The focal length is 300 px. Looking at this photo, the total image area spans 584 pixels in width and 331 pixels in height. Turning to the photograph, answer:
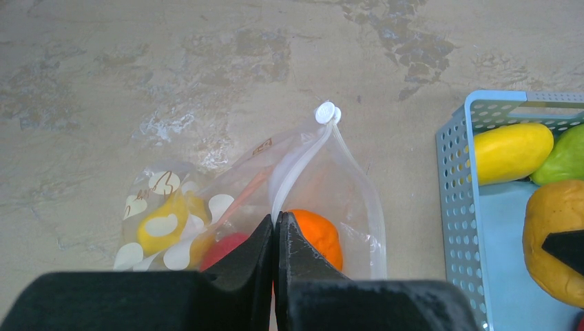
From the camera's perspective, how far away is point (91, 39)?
1.286 ft

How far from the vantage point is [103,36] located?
0.393m

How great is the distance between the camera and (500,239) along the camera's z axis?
0.345 metres

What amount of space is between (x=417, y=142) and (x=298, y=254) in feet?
1.067

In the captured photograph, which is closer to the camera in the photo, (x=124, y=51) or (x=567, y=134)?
(x=567, y=134)

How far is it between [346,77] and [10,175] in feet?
1.401

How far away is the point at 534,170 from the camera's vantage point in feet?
1.082

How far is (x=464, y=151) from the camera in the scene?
29.3cm

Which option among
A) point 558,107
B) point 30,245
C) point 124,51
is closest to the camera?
point 558,107

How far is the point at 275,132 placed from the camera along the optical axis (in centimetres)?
36.9

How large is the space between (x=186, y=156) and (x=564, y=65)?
52.0cm

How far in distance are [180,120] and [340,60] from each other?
223mm

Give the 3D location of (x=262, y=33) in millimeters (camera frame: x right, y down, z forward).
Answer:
(-46, -183, 401)

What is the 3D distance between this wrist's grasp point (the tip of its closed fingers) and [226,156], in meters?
0.229

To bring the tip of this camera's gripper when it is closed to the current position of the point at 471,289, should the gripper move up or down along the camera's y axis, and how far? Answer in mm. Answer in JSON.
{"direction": "down", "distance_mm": 92}

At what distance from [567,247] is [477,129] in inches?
7.96

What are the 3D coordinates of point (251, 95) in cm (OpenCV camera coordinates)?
(-5.8, -9.3, 38.0)

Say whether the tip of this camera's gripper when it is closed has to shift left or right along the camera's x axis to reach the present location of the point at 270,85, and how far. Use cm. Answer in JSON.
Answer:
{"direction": "left", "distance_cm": 2.6}

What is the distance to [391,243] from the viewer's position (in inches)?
13.48

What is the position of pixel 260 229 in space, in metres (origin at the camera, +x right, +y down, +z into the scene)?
(-0.014, 0.024, 0.114)

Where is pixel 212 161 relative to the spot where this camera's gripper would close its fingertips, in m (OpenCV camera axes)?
(-0.094, -0.032, 0.210)

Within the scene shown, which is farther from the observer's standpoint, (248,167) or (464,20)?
(464,20)

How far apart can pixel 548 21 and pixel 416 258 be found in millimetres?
392

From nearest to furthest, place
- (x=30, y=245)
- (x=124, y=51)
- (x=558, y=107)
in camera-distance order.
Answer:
(x=558, y=107), (x=30, y=245), (x=124, y=51)

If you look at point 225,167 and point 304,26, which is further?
point 304,26

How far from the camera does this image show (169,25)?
1.311 ft

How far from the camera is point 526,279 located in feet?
1.102
